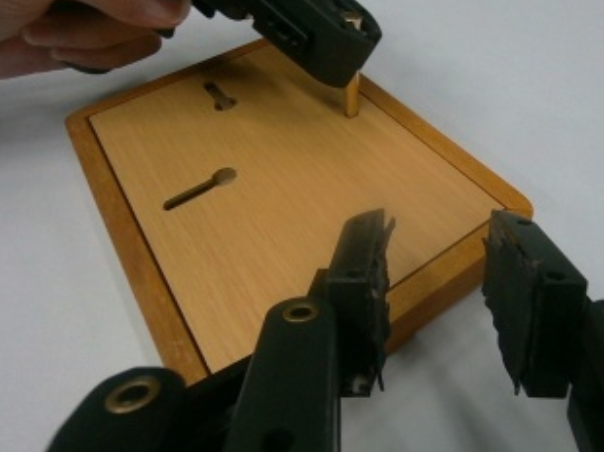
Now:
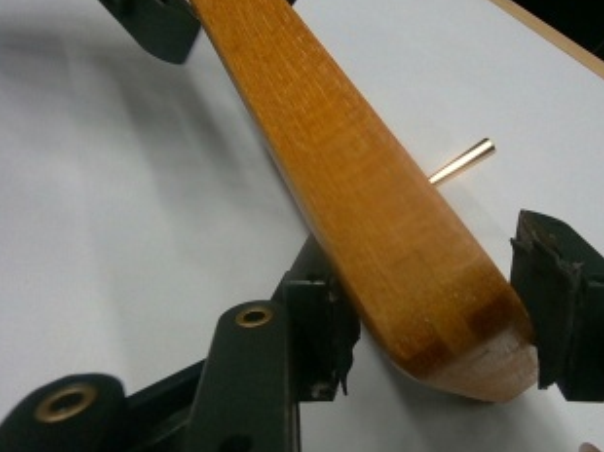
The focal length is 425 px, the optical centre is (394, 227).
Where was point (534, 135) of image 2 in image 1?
[510, 20]
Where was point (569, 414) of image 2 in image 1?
hidden
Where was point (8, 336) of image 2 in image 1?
[12, 308]
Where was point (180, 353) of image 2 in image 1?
hidden
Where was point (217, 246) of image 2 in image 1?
hidden
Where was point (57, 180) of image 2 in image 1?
[40, 174]
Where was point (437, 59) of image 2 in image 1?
out of view
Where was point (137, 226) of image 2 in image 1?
hidden
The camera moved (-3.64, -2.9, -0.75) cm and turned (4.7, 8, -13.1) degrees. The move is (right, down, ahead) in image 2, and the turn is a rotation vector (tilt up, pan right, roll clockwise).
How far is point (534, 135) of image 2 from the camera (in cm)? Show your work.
Same point in image 1: (510, 20)
Lens distortion: small
With the camera's turn undone = (510, 20) rotated by (-4.7, -8, 13.1) degrees = (483, 90)
Shift in x = 483 - 534 = -51 px
Pixels from centre = 483 - 394 = 89 px
Depth = (focal length × move right - pixels from centre × move ahead) / shift = (425 × (-3.64) - 89 × (-0.75)) / (-51) = (-1547 - (-66.75)) / (-51) = -1480.25 / (-51) = 29.0 cm
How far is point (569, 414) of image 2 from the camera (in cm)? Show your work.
Same point in image 1: hidden, so can't triangulate
Depth by eye ≈ 16.0 cm
